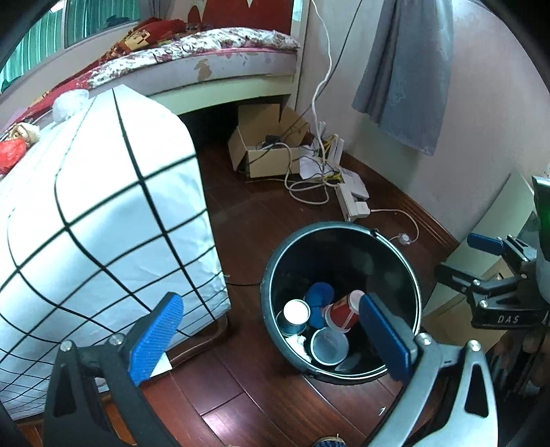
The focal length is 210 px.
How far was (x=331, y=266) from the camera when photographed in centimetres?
40.1

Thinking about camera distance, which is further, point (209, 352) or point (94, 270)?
point (209, 352)

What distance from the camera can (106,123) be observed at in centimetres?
11.2

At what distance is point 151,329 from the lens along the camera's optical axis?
0.07 metres

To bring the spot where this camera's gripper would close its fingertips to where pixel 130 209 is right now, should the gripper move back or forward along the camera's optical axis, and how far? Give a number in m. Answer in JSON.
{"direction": "back", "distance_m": 0.041}

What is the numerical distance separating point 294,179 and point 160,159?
0.73 metres

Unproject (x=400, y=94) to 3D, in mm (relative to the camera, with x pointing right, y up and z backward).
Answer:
(347, 365, -377)

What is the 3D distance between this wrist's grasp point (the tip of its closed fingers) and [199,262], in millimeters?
61

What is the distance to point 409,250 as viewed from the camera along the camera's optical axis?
1.975 ft

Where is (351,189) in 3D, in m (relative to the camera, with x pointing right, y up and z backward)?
(0.304, 0.165, -0.715)

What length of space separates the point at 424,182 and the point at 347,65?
1.753ft

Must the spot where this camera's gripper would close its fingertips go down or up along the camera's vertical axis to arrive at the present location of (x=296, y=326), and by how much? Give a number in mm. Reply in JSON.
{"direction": "down", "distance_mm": 146}

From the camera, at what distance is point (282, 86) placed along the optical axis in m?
0.75

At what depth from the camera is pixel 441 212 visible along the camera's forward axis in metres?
0.58

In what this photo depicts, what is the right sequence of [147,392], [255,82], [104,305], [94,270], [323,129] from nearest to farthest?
[94,270]
[104,305]
[147,392]
[255,82]
[323,129]

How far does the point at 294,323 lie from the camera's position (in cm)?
37.7

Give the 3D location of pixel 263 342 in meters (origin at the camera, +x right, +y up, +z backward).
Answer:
(-0.011, -0.241, -0.426)

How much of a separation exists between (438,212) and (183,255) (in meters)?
0.83

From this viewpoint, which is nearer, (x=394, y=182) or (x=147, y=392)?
(x=147, y=392)

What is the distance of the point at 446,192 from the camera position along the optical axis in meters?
0.53

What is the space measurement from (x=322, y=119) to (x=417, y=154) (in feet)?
1.48

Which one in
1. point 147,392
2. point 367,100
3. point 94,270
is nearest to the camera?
point 94,270

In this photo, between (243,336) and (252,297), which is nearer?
(243,336)

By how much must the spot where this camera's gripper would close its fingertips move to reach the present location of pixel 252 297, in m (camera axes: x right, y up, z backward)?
(-0.038, -0.118, -0.362)

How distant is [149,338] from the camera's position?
0.07 meters

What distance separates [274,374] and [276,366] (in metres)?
0.02

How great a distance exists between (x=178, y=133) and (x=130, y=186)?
37 millimetres
